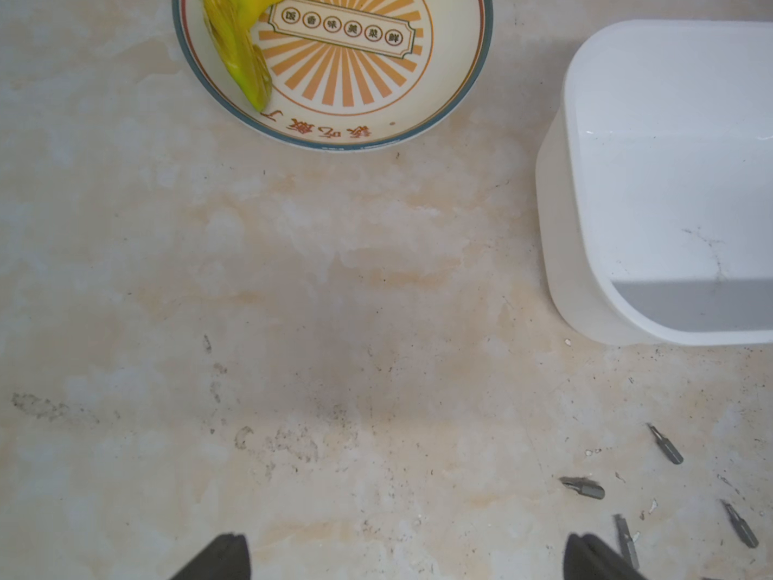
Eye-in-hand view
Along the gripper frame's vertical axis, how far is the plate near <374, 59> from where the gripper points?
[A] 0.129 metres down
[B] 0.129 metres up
B
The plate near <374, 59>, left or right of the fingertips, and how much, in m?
0.011 metres to the left
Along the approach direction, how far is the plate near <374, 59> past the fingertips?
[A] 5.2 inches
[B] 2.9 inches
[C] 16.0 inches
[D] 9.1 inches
D
